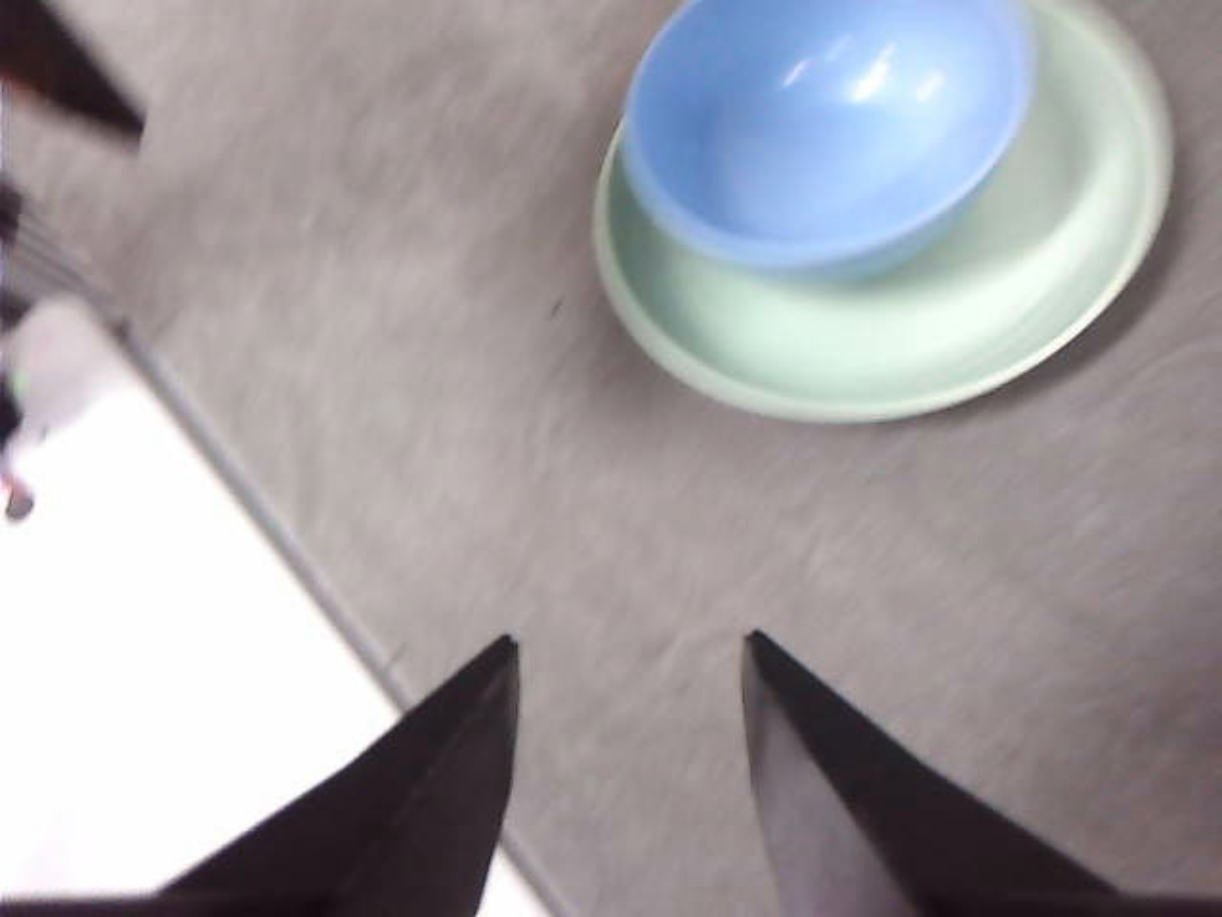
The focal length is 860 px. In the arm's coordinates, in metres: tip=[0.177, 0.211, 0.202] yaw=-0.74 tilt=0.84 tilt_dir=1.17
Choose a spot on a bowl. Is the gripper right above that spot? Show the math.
Bowl: at (831, 125)
Where the gripper would land: (814, 760)
Gap right in the image ~ 0.027 m
Gap up in the image ~ 0.242 m
Image right, in the arm's axes = (cos(yaw), sin(yaw)) = (cos(-0.74), sin(-0.74)) = (0.738, -0.674)
Image up, in the arm's axes = (-sin(yaw), cos(yaw)) = (0.674, 0.738)
Move = gap right * image right + gap up * image up = 0.027 * (0.738, -0.674) + 0.242 * (0.674, 0.738) = (0.183, 0.160) m
New position = tip + move = (0.177, 0.211) + (0.183, 0.160) = (0.360, 0.371) m
Distance to move = sqrt(0.183**2 + 0.160**2) = 0.243 m
Lined up (within 0.02 m)? 0.243 >= 0.02, so no
